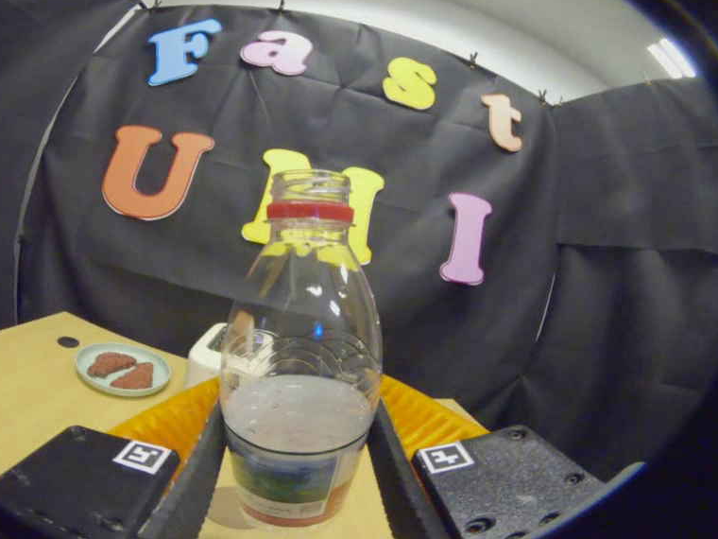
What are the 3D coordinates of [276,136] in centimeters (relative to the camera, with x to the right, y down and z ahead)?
(-21.5, -42.3, 76.2)

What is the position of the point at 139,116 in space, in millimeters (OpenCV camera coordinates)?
(-639, -536, 650)

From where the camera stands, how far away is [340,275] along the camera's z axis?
10.2 centimetres

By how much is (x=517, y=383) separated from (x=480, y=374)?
21.2 centimetres

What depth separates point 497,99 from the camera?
0.945m

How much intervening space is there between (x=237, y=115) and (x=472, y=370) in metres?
1.143

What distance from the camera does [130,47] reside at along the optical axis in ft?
1.917

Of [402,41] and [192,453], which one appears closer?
[192,453]

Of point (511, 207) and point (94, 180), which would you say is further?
point (511, 207)

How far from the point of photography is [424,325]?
0.867m

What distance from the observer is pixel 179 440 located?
0.250 ft

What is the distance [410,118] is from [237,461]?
1.005m

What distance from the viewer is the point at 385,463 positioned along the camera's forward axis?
8.6cm

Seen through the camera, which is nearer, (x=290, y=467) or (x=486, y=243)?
(x=290, y=467)

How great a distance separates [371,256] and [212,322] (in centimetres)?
46.6

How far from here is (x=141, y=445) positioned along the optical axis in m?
0.059

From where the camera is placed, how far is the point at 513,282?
36.93 inches
